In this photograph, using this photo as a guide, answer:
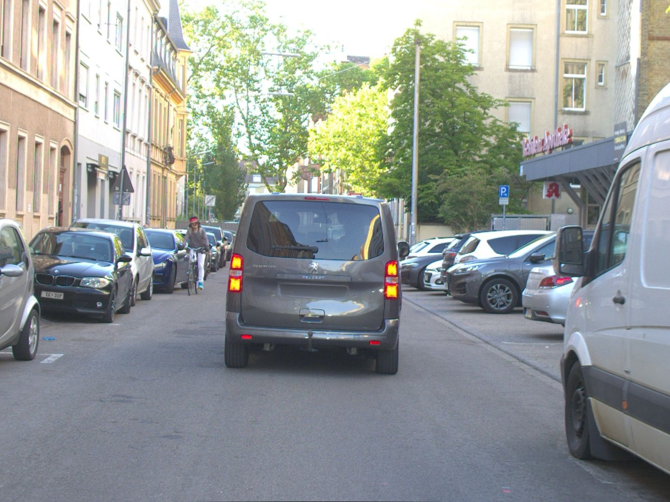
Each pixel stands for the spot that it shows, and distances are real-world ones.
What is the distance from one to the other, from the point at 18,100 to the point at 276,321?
18921mm

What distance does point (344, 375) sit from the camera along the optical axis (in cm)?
1493

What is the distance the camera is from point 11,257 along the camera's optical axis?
14928mm

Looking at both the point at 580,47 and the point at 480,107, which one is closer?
the point at 480,107

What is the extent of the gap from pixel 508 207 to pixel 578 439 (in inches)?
2073

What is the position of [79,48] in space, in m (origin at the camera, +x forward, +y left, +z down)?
(41.05, 7.32, -5.77)

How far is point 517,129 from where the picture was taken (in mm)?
62840

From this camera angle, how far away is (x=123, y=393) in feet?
41.8

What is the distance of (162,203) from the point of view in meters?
64.6

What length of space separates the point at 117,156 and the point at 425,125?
16.0 metres

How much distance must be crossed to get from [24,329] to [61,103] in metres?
23.1

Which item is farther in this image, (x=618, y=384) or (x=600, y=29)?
(x=600, y=29)

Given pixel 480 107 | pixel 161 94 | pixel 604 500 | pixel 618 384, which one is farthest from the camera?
pixel 161 94

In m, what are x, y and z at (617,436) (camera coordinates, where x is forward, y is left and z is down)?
(9.17, -1.80, 1.17)

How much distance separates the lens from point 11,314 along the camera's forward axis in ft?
46.6

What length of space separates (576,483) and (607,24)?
2399 inches

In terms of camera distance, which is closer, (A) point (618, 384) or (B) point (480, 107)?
(A) point (618, 384)

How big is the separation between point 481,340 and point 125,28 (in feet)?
105

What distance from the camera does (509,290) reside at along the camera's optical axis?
28.1m

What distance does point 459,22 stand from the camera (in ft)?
221

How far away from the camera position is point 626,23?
67622 mm

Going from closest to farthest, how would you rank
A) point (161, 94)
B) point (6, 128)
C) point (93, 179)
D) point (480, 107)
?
point (6, 128) → point (93, 179) → point (480, 107) → point (161, 94)

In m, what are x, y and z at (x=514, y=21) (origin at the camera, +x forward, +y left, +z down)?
(67.32, -8.41, -10.69)
